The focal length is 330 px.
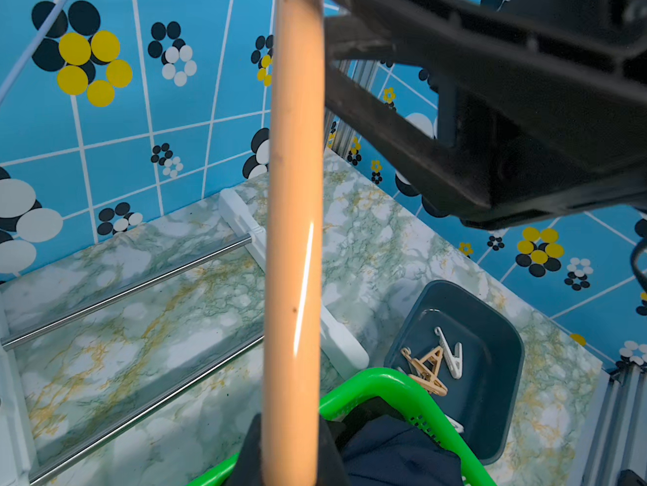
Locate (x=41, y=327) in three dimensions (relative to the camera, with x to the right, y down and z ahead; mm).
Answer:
(-361, 101, 379)

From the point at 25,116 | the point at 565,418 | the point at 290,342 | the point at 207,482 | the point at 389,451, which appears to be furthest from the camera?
the point at 565,418

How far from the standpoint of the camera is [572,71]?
2.79 inches

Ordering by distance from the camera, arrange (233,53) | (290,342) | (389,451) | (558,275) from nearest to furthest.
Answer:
(290,342) → (389,451) → (233,53) → (558,275)

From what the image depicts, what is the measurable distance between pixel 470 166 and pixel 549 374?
646 mm

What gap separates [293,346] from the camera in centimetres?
6.4

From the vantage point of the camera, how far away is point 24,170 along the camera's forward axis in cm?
37.6

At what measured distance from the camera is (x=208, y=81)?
509 mm

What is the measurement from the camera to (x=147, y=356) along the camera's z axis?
0.435m

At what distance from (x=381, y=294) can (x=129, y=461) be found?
1.475ft

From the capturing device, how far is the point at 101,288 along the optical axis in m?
0.472

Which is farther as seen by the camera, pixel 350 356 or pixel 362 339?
pixel 362 339

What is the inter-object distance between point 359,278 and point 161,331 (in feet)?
1.166

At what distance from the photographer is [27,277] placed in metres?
0.447

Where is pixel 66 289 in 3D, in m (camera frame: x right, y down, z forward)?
(-0.390, 0.066, 0.455)

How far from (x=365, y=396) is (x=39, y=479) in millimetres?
356

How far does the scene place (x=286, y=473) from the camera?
6.5 cm

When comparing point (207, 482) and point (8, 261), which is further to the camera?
point (8, 261)

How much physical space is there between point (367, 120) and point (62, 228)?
54.4 centimetres

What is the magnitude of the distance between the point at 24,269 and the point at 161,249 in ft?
0.652

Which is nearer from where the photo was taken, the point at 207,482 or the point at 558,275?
the point at 207,482

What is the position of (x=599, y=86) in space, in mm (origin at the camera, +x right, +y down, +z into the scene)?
(52, -28, 71)

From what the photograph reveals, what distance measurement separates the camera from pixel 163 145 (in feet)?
1.680
